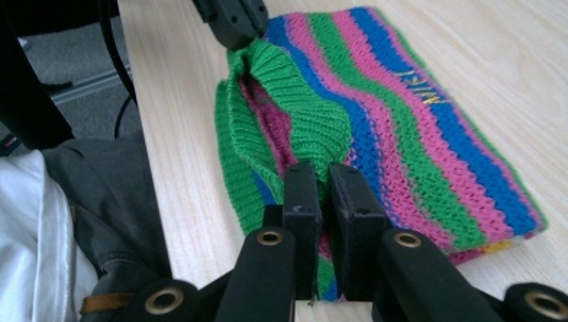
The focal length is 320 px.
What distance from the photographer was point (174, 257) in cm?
16.6

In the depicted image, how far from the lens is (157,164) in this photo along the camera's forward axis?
0.196 metres

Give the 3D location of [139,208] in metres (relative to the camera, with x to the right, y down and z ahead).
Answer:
(-0.133, 0.044, 0.292)

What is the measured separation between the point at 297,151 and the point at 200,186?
95 mm

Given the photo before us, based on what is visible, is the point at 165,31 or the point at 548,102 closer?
the point at 548,102

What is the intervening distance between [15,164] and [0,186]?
33 millimetres

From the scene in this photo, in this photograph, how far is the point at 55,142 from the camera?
434 millimetres

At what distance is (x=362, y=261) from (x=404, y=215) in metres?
0.035

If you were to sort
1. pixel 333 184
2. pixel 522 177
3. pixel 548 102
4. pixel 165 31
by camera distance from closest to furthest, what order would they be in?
pixel 333 184
pixel 522 177
pixel 548 102
pixel 165 31

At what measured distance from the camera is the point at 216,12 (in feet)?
0.492

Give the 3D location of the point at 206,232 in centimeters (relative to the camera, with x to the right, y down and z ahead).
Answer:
(-4.2, 3.9, 17.1)

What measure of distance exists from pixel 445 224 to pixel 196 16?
256 millimetres

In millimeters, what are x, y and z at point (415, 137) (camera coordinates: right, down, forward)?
(54, -10, 128)

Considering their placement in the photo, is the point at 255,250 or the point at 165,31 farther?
the point at 165,31

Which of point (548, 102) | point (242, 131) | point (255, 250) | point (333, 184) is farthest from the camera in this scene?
point (548, 102)

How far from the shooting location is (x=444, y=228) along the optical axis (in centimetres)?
9.9

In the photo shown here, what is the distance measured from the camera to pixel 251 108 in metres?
0.151

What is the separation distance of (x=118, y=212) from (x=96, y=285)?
65mm

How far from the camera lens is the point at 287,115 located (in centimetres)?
13.1

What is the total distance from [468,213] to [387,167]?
30mm

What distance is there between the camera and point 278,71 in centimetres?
14.3

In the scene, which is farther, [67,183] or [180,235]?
[67,183]

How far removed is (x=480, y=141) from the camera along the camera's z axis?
0.443 feet
